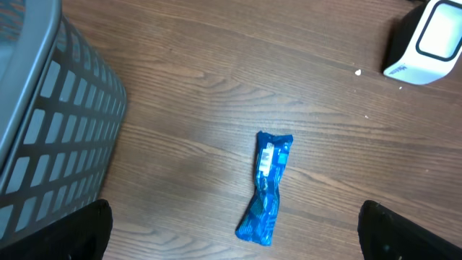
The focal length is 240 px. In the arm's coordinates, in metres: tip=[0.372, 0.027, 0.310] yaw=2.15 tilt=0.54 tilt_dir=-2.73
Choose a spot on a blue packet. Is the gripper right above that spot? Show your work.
Blue packet: at (255, 227)
Spot straight below the gripper: (212, 162)
Error right in the picture ≈ 0.071 m
Error up in the picture ≈ -0.104 m
Picture right, in the arm's axes = (cos(yaw), sin(yaw)) = (cos(2.15), sin(2.15)) = (-0.547, 0.837)
Picture up, in the arm's axes = (-sin(yaw), cos(yaw)) = (-0.837, -0.547)
Move = error right * picture right + error up * picture up = 0.071 * (-0.547, 0.837) + (-0.104) * (-0.837, -0.547) = (0.048, 0.116) m
Target = tip + move = (0.372, 0.027) + (0.048, 0.116) = (0.420, 0.143) m
Distance to move = sqrt(0.048^2 + 0.116^2) = 0.126 m
Lined up (within 0.02 m)? 0.126 >= 0.02, so no
